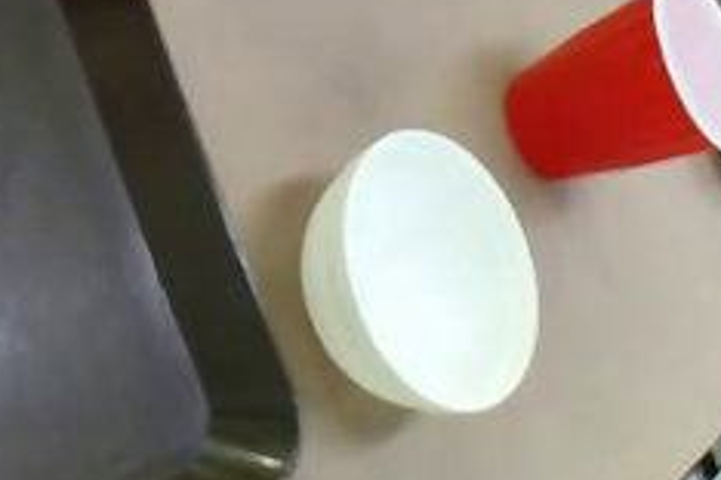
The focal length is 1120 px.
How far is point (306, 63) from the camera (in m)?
0.480
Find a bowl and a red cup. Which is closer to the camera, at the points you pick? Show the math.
Bowl: at (417, 278), depth ≈ 42.9 cm
Red cup: at (645, 87), depth ≈ 52.3 cm
Depths: 42.9 < 52.3
Closer to the camera: bowl
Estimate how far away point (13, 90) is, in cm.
35.6
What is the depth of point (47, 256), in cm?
34.9
